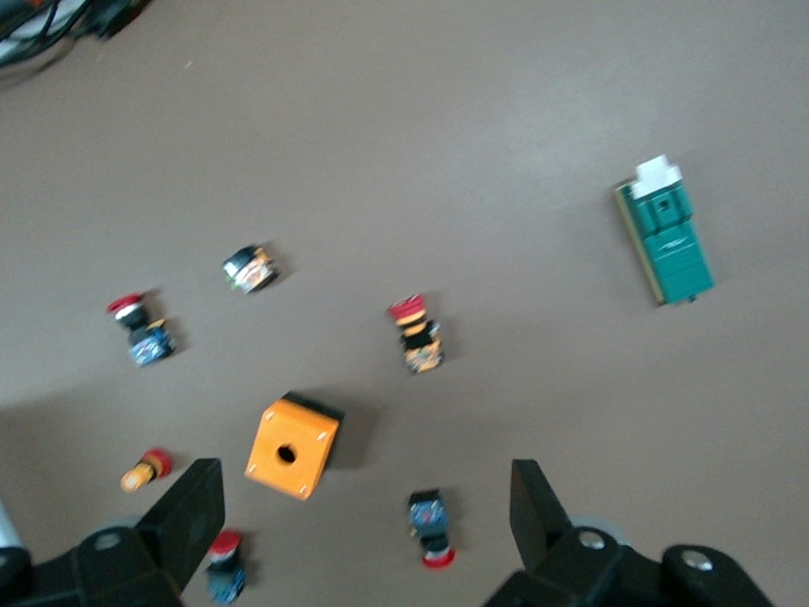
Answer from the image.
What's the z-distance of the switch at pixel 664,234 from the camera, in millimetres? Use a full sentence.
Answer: The camera sees the switch at pixel 664,234 at a depth of 444 millimetres.
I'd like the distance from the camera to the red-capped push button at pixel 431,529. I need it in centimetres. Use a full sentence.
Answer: The red-capped push button at pixel 431,529 is at a depth of 52.8 centimetres.
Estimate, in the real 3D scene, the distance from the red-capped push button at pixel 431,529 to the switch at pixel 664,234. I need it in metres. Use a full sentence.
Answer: The actual distance between the red-capped push button at pixel 431,529 and the switch at pixel 664,234 is close to 0.380 metres.
